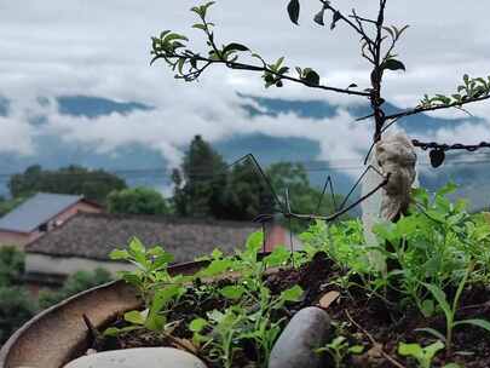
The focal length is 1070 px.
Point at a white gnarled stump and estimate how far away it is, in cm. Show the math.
Position in the image: (397, 185)
Endpoints: (373, 241), (403, 133)
Size in pixels = sqrt((403 - 373)^2 + (241 - 133)^2) = 112 px
Real size: about 12.9 cm
Distance from the camera = focal length * real size / size in pixels = 1070 * 12.9 / 112 = 123.2 cm
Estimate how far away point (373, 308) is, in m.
1.196
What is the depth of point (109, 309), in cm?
133.1
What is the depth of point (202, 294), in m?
1.334
